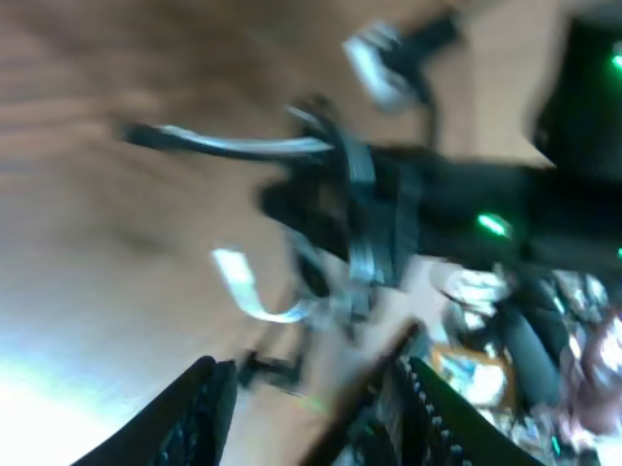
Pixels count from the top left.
From the viewpoint of this photo, pixel <9, 70> is 22.4 centimetres away.
Along the viewing axis, pixel <544, 190> lies beyond pixel <141, 421> by 13.1 centimetres.
From where the picture was taken, pixel <12, 435> is about 23.8 centimetres away.
Pixel <201, 31> sits 31.6 centimetres from the camera.
The vector from pixel <141, 421> to pixel <122, 369> has a length of 25.3 centimetres.
